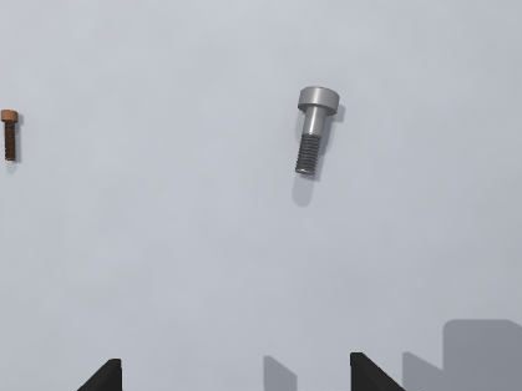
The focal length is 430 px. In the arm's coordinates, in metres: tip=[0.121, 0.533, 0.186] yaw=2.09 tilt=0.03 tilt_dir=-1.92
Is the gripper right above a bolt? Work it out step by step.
Bolt: at (314, 121)
Where the gripper would land: (238, 307)
Error right in the picture: about 0.045 m
Error up in the picture: about 0.108 m
Picture right, in the arm's axes = (cos(yaw), sin(yaw)) = (cos(2.09), sin(2.09)) = (-0.496, 0.868)
Picture up, in the arm's axes = (-sin(yaw), cos(yaw)) = (-0.868, -0.496)
Move = error right * picture right + error up * picture up = 0.045 * (-0.496, 0.868) + 0.108 * (-0.868, -0.496) = (-0.116, -0.015) m
Target = tip + move = (0.121, 0.533) + (-0.116, -0.015) = (0.005, 0.518) m
Length of the move = sqrt((-0.116)^2 + (-0.015)^2) = 0.117 m
Lined up (within 0.02 m)? 0.117 >= 0.02, so no
